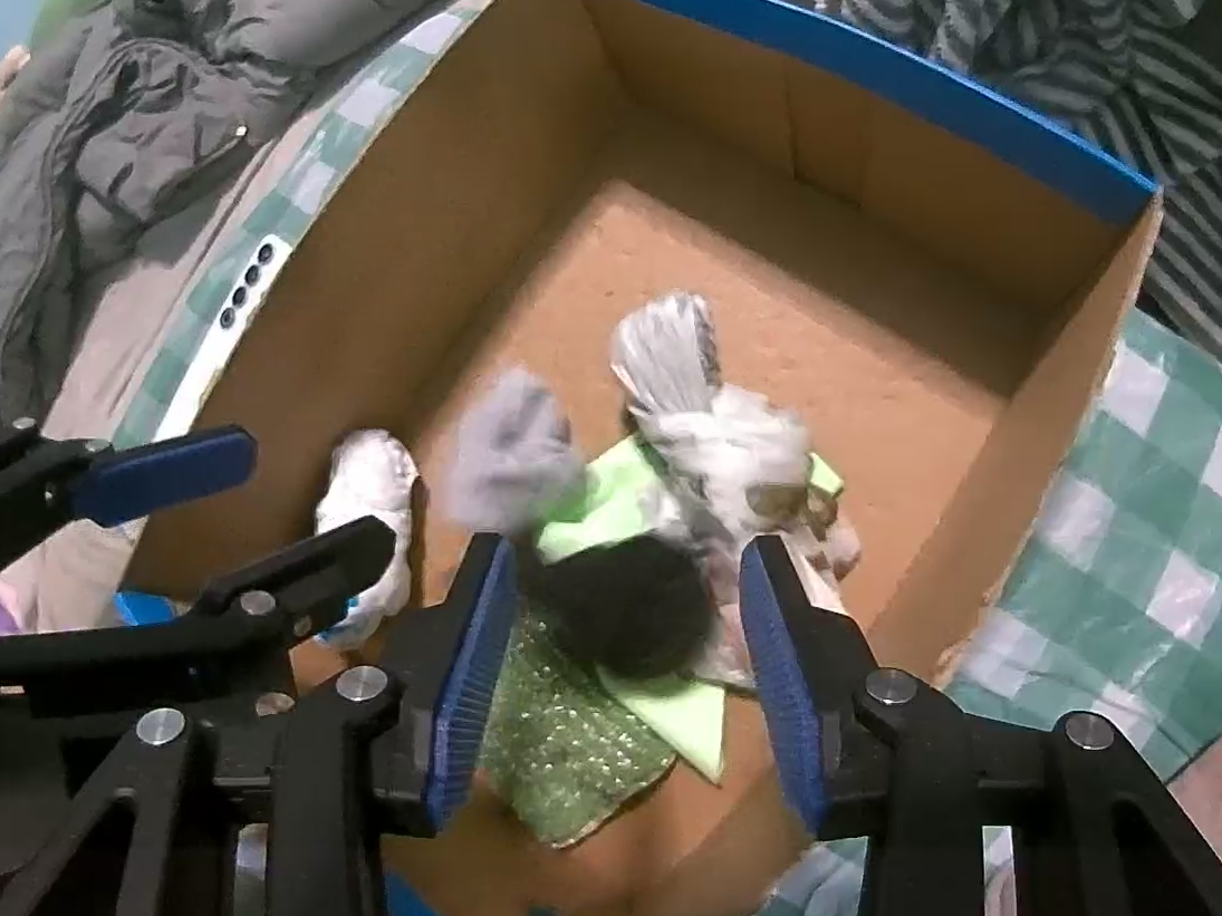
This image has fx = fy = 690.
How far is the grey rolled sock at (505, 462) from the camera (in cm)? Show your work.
Real size ≈ 5.4 cm
Endpoints: (449, 519), (561, 407)
Size in pixels = √((561 − 449)² + (519 − 407)²) = 158 px
Depth = focal length × real size / size in pixels = 690 × 5.4 / 158 = 23.6 cm
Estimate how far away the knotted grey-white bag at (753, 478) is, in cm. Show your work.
Real size ≈ 5.1 cm
Endpoints: (671, 501), (812, 463)
Size in pixels = √((812 − 671)² + (501 − 463)²) = 146 px
Depth = focal length × real size / size in pixels = 690 × 5.1 / 146 = 24.1 cm
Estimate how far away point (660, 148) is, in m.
0.31
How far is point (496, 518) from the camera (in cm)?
22.5
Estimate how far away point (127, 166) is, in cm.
66.1
